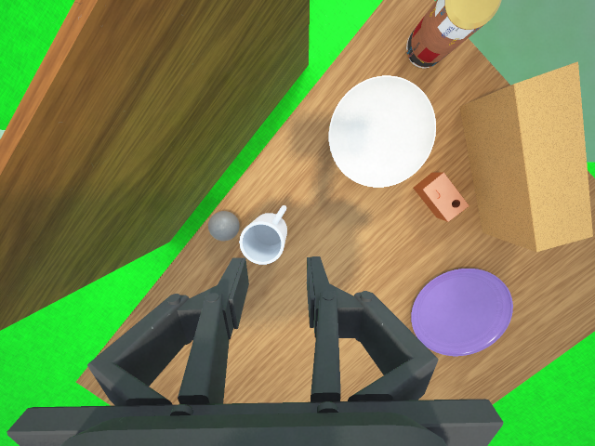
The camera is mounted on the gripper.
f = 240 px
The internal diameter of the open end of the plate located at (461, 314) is 195mm.
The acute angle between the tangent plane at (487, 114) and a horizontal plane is 90°.
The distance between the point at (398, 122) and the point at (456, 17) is 151mm.
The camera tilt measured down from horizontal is 77°.
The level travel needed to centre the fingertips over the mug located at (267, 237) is 88mm.
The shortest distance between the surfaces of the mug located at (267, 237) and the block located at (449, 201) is 237mm.
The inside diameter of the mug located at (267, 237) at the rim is 64mm.
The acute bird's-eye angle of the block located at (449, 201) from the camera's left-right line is 48°.
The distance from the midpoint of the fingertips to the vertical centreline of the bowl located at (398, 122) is 172mm.
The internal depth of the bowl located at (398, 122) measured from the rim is 51mm.
